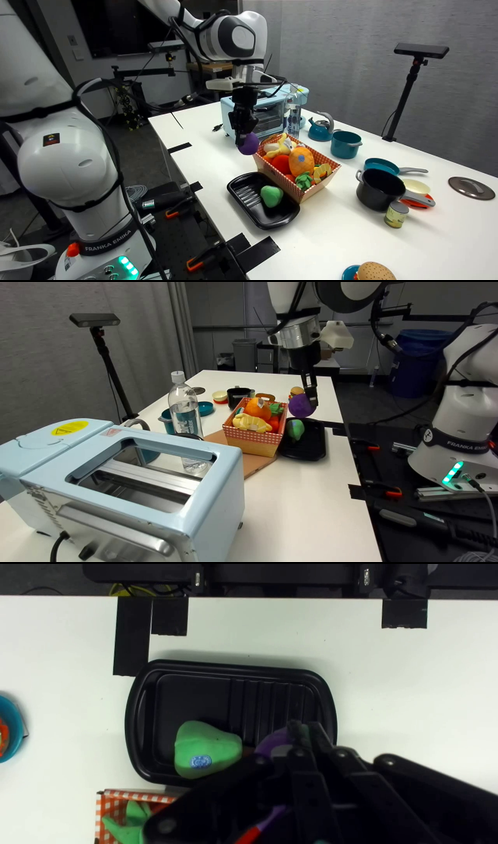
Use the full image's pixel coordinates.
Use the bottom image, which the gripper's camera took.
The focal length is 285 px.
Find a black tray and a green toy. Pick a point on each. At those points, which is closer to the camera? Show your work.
Black tray: pixel (191, 694), depth ≈ 37.6 cm
Green toy: pixel (206, 751), depth ≈ 31.1 cm
Comparison: 31.1 < 37.6
Closer to the camera: green toy
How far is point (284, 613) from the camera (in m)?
0.356
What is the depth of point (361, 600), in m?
0.343
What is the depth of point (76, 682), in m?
0.398
